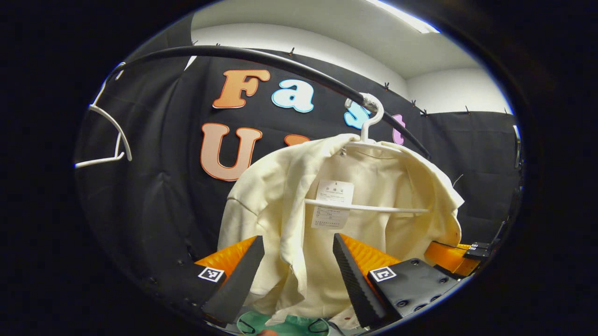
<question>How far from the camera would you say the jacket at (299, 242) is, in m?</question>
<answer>0.182m.</answer>
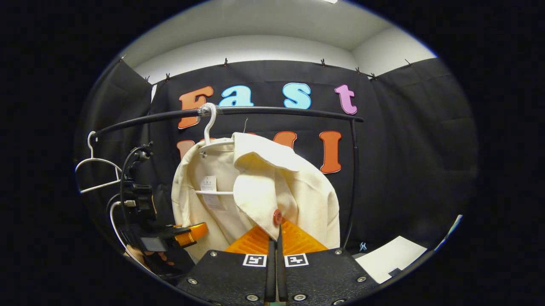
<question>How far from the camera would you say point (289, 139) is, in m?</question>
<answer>0.816m.</answer>
